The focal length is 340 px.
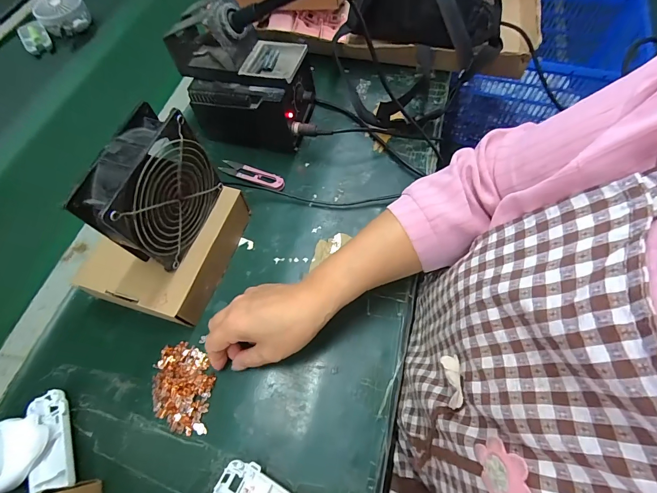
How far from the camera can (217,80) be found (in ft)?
1.441

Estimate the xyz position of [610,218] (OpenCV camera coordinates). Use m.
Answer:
(0.156, -0.015, 0.185)

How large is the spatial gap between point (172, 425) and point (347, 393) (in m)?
0.179

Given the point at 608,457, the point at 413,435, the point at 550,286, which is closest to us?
the point at 608,457

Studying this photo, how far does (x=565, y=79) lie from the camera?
1.062 meters

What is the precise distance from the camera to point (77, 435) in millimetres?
340

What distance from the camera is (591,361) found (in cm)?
16.6

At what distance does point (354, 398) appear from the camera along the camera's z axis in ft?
1.135

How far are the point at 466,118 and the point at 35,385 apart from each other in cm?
142.1

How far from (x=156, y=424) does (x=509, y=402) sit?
327 mm

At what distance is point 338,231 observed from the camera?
0.435m

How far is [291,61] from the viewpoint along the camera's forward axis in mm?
432

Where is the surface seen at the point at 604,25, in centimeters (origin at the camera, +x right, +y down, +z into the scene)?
(103.1, -82.4, 125.3)

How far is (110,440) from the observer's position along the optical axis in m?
0.336

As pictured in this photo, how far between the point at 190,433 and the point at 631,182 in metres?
0.404

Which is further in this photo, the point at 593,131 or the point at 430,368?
the point at 430,368

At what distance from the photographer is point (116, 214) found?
0.265 m

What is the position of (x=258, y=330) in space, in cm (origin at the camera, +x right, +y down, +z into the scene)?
(-6.3, 7.5, 30.1)

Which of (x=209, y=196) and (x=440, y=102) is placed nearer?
(x=209, y=196)

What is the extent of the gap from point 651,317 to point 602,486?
8.8cm

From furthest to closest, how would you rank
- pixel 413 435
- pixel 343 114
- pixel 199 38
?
pixel 343 114 → pixel 199 38 → pixel 413 435

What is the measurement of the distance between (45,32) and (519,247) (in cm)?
88.6

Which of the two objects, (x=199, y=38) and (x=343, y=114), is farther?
(x=343, y=114)
